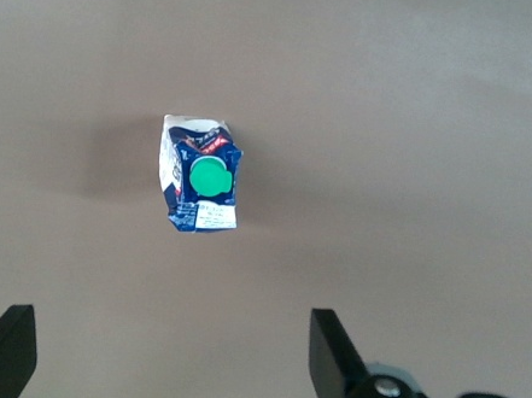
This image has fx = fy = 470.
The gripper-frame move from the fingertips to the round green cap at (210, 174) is 1.5 cm to the right, 1.2 cm up and 23.4 cm forward.
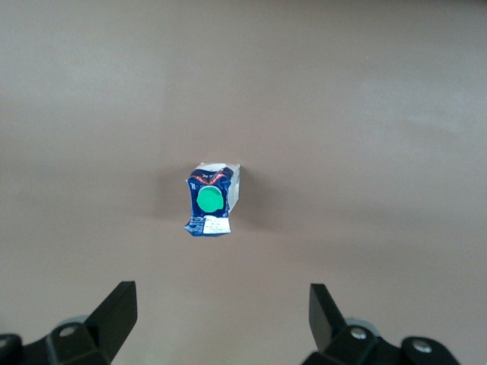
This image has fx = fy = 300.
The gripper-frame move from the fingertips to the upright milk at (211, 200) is 3.1 cm to the left, 1.3 cm up and 21.7 cm forward.
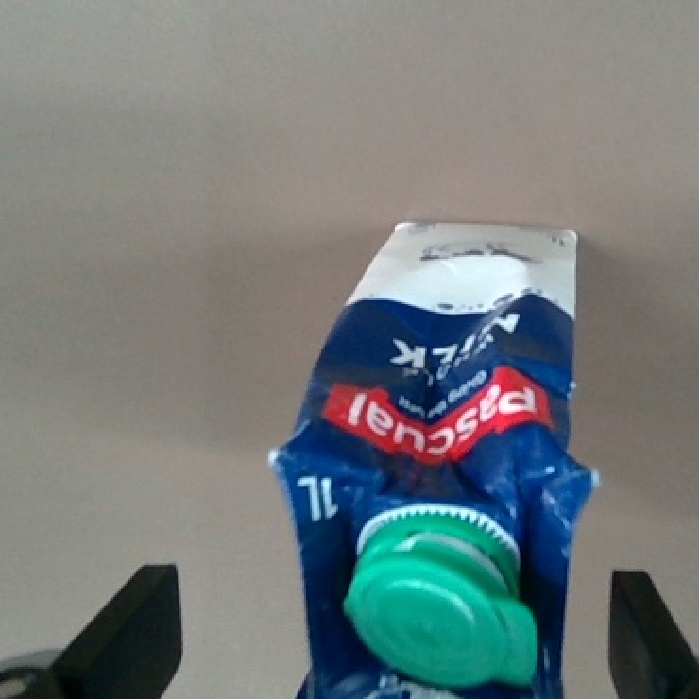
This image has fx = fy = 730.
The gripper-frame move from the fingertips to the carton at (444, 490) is 1.0 cm to the right, 3.2 cm up and 2.5 cm back.
